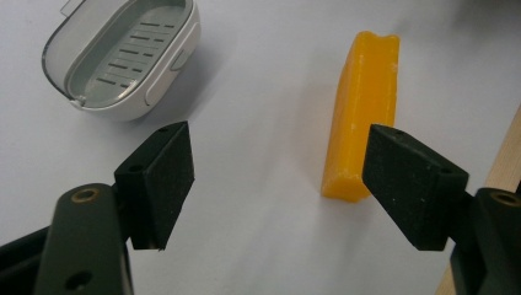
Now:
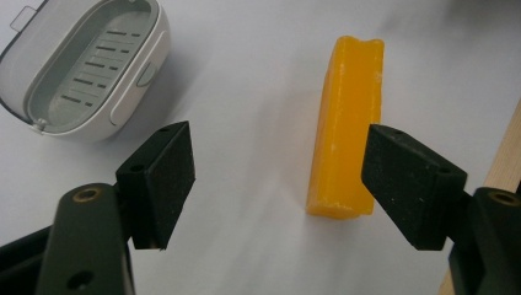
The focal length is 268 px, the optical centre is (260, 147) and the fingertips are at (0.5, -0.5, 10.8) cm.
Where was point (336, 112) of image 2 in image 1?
[356, 97]
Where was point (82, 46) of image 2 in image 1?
[119, 34]
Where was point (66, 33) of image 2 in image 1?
[105, 23]
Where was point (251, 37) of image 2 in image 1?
[272, 34]
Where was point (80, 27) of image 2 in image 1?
[117, 18]
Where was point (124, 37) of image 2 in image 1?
[158, 28]
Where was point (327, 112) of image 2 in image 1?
[347, 97]
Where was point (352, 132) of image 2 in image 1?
[370, 114]
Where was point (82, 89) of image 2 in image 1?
[117, 72]
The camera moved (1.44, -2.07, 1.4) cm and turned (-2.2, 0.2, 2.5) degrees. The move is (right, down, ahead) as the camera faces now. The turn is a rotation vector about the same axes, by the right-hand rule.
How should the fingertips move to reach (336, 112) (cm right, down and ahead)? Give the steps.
In image 1: (356, 97)
Lens distortion: small
Without the rotation = (356, 97) rotated by (2.2, -0.2, -2.5) degrees = (353, 82)
Disparity in y = 82 − 112 = -30 px
Pixels from centre = 82 − 147 = -65 px
Depth = (focal length × move down − pixels from centre × move ahead) / disparity = (268 × (-2.07) − (-65) × 1.4) / (-30) = (-554.76 − (-91)) / (-30) = -463.76 / (-30) = 15.5 cm
Right of the camera = (x − centre x) × depth / focal length = (336 − 260) × 15.5 / 268 = 4.4 cm
Down from the camera = (y − centre y) × depth / focal length = (112 − 147) × 15.5 / 268 = -2.0 cm
Offset = (right, down, depth) − fingertips = (4.4, -2.0, 15.5) − (0.5, -0.5, 10.8) = (3.9, -1.5, 4.7) cm
If I closed now, would that point be between the fingertips? no
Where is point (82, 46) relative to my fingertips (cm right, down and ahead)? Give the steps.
In image 1: (119, 34)
Lens distortion: small
Without the rotation = (119, 34) rotated by (2.2, -0.2, -2.5) degrees = (110, 28)
Disparity in x = 110 − 82 = 28 px
Pixels from centre = 110 − 260 = -150 px
Depth = (focal length × move right − pixels from centre × move ahead) / disparity = (268 × 1.44 − (-150) × 1.4) / 28 = (385.92 − (-210)) / 28 = 595.92 / 28 = 21.3 cm
Right of the camera ≈ -14.3 cm
Down from the camera ≈ -8.2 cm
Offset = (right, down, depth) − fingertips = (-14.3, -8.2, 21.3) − (0.5, -0.5, 10.8) = (-14.8, -7.7, 10.5) cm
If I closed now, would that point be between the fingertips? no
